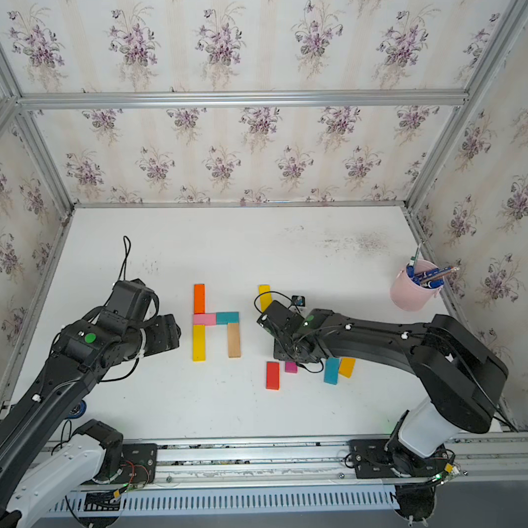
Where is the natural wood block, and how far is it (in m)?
(234, 333), 0.925 m
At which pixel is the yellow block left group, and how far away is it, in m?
(199, 331), 0.933 m
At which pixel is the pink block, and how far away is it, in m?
(198, 318), 0.961 m
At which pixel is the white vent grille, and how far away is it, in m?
(63, 502), 0.703 m
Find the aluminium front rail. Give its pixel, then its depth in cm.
(484, 458), 77.2 cm
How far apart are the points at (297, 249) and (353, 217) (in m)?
0.24
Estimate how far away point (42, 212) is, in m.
1.13
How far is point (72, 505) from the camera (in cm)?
70.4
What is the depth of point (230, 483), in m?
0.73
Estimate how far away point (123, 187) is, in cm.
121.0
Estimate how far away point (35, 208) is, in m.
1.09
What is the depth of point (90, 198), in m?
1.25
